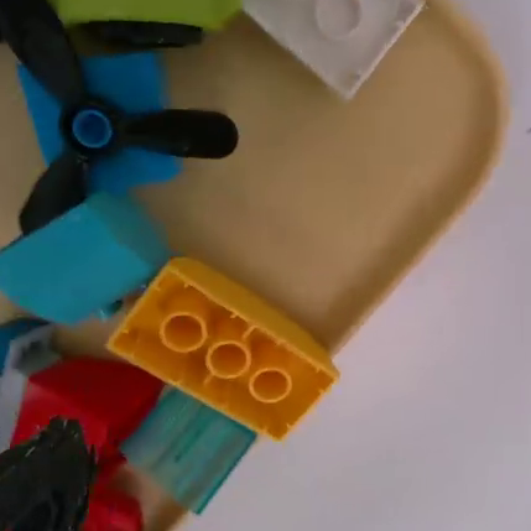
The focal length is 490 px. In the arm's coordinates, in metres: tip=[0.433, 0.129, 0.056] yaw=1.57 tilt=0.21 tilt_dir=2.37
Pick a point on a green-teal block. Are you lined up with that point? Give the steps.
Green-teal block: pixel (189, 447)
Spot straight below the gripper: (288, 314)
Gap right in the image: about -0.035 m
Gap up in the image: about -0.040 m
Image right, in the arm's axes = (cos(yaw), sin(yaw)) = (cos(1.57), sin(1.57)) = (0.001, 1.000)
Image up, in the arm's axes = (-sin(yaw), cos(yaw)) = (-1.000, 0.001)
Move = gap right * image right + gap up * image up = -0.035 * (0.001, 1.000) + (-0.040) * (-1.000, 0.001) = (0.040, -0.035) m
Goal = tip + move = (0.433, 0.129) + (0.040, -0.035) = (0.473, 0.094) m
Length of the move = sqrt(0.040^2 + (-0.035)^2) = 0.053 m
Lined up (within 0.02 m)? 0.053 >= 0.02, so no
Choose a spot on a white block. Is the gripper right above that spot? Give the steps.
White block: pixel (338, 25)
Spot straight below the gripper: (288, 314)
Gap right in the image: about 0.015 m
Gap up in the image: about 0.085 m
Image right, in the arm's axes = (cos(yaw), sin(yaw)) = (cos(1.57), sin(1.57)) = (0.001, 1.000)
Image up, in the arm's axes = (-sin(yaw), cos(yaw)) = (-1.000, 0.001)
Move = gap right * image right + gap up * image up = 0.015 * (0.001, 1.000) + 0.085 * (-1.000, 0.001) = (-0.085, 0.015) m
Goal = tip + move = (0.433, 0.129) + (-0.085, 0.015) = (0.348, 0.144) m
Length of the move = sqrt((-0.085)^2 + 0.015^2) = 0.086 m
Lined up (within 0.02 m)? 0.086 >= 0.02, so no
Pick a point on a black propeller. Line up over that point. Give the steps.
Black propeller: pixel (177, 134)
Spot straight below the gripper: (288, 314)
Gap right in the image: about -0.028 m
Gap up in the image: about 0.058 m
Image right, in the arm's axes = (cos(yaw), sin(yaw)) = (cos(1.57), sin(1.57)) = (0.001, 1.000)
Image up, in the arm's axes = (-sin(yaw), cos(yaw)) = (-1.000, 0.001)
Move = gap right * image right + gap up * image up = -0.028 * (0.001, 1.000) + 0.058 * (-1.000, 0.001) = (-0.058, -0.028) m
Goal = tip + move = (0.433, 0.129) + (-0.058, -0.028) = (0.375, 0.101) m
Length of the move = sqrt((-0.058)^2 + (-0.028)^2) = 0.064 m
Lined up before moving (within 0.02 m)? 0.064 >= 0.02, so no
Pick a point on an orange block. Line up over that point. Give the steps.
Orange block: pixel (227, 347)
Spot straight below the gripper: (288, 314)
Gap right in the image: about -0.021 m
Gap up in the image: about -0.007 m
Image right, in the arm's axes = (cos(yaw), sin(yaw)) = (cos(1.57), sin(1.57)) = (0.001, 1.000)
Image up, in the arm's axes = (-sin(yaw), cos(yaw)) = (-1.000, 0.001)
Move = gap right * image right + gap up * image up = -0.021 * (0.001, 1.000) + (-0.007) * (-1.000, 0.001) = (0.007, -0.021) m
Goal = tip + move = (0.433, 0.129) + (0.007, -0.021) = (0.440, 0.108) m
Length of the move = sqrt(0.007^2 + (-0.021)^2) = 0.022 m
Lined up before moving (within 0.02 m)? 0.022 >= 0.02, so no
